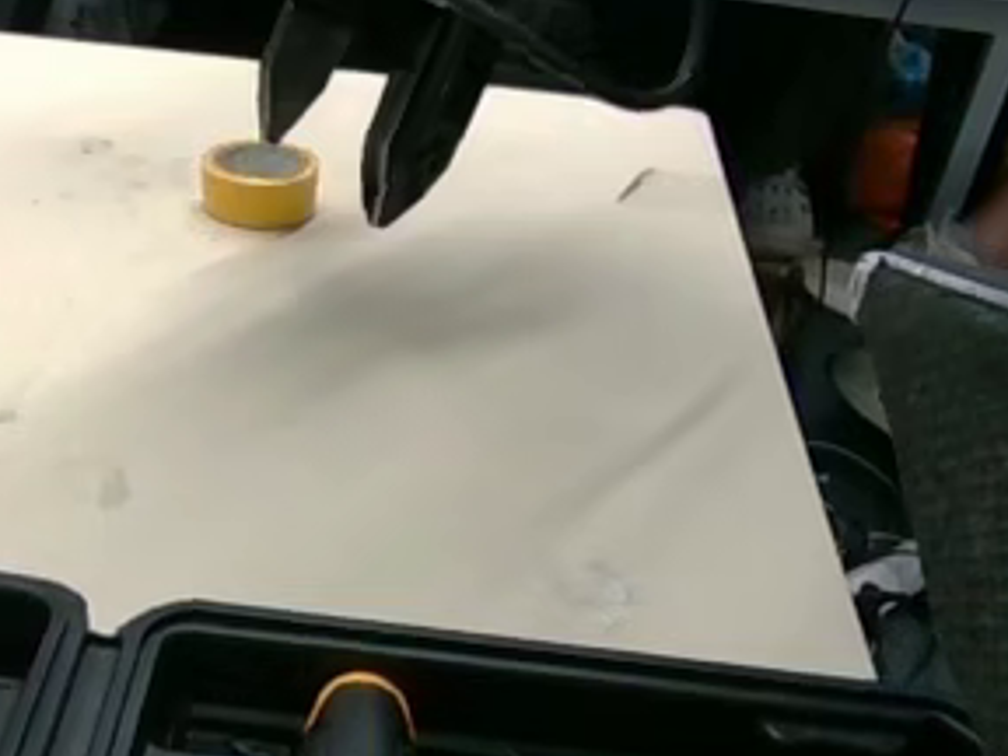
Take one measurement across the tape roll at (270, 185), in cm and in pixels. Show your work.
Real span ≈ 4.5 cm
Edge pixels: (201, 185), (316, 185)
Span in the image = 316 − 201 = 115 px
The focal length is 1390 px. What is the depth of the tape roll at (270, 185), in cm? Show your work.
Distance from the camera = focal length × real span ÷ span in the image = 1390 × 4.5 ÷ 115 = 54.4 cm
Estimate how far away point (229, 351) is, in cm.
47.0
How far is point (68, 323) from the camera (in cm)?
47.8
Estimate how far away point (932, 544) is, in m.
0.09
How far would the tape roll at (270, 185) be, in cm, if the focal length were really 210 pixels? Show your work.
Distance from the camera = focal length × real span ÷ span in the image = 210 × 4.5 ÷ 115 = 8.2 cm
